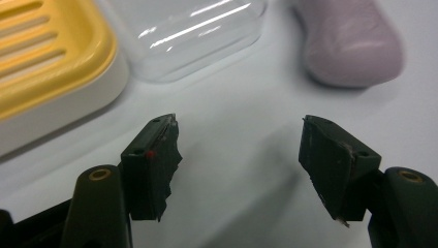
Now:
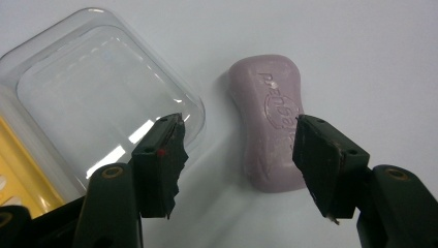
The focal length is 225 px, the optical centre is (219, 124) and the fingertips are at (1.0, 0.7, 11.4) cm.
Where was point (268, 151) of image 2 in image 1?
[339, 24]
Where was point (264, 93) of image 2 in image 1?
out of view
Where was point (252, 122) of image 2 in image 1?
[319, 7]
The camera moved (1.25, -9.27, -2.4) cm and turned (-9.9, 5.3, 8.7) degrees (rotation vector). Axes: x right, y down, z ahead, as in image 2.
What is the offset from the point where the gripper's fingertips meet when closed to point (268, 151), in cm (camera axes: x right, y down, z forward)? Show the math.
In image 1: (339, 24)
Lens distortion: small
Without the rotation = (339, 24) rotated by (9.9, -5.3, -8.7) degrees = (304, -38)
Disparity in y = -38 - 151 = -189 px
Pixels from centre = -38 - 124 = -162 px
Depth = (focal length * move down - pixels from centre * move ahead) / disparity = (225 * (-9.27) - (-162) * (-2.4)) / (-189) = (-2085.75 - 388.8) / (-189) = -2474.55 / (-189) = 13.1 cm
Right of the camera = (x - centre x) * depth / focal length = (268 - 219) * 13.1 / 225 = 2.9 cm
Down from the camera = (y - centre y) * depth / focal length = (151 - 124) * 13.1 / 225 = 1.6 cm
From the fingertips = (right, down, depth) - fingertips = (2.9, 1.6, 13.1) - (1.0, 0.7, 11.4) = (1.9, 0.9, 1.7) cm
Between the fingers? maybe
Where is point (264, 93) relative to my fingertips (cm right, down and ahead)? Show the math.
In image 1: out of view, so can't triangulate
Depth ≈ 14.0 cm
Right of the camera = (x - centre x) * depth / focal length = (264 - 219) * 14.0 / 225 = 2.8 cm
Down from the camera = (y - centre y) * depth / focal length = (93 - 124) * 14.0 / 225 = -1.9 cm
From the fingertips = (right, down, depth) - fingertips = (2.8, -1.9, 14.0) - (1.0, 0.7, 11.4) = (1.8, -2.6, 2.6) cm
Between the fingers? no
